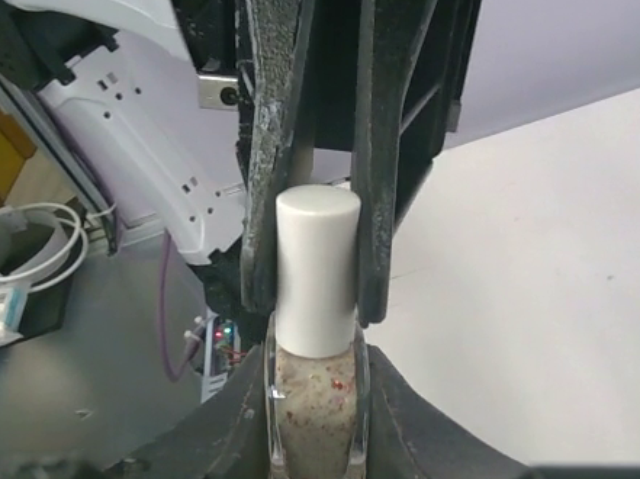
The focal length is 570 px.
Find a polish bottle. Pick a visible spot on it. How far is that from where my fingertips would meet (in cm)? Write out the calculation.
Where the fingertips would meet: at (318, 360), depth: about 14.9 cm
Polish bottle: at (317, 439), depth: about 11.1 cm
Forward = object depth - fingertip depth = 11.1 - 14.9 = -3.8 cm
Right of the fingertips: about 0.0 cm
Down from the fingertips: about 1.1 cm
Distance = sqrt(forward^2 + right^2 + down^2) = sqrt((-3.8)^2 + 0.0^2 + 1.1^2) = 4.0 cm
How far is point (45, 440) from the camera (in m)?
0.644
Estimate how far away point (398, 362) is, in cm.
56.9
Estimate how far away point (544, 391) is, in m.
0.498
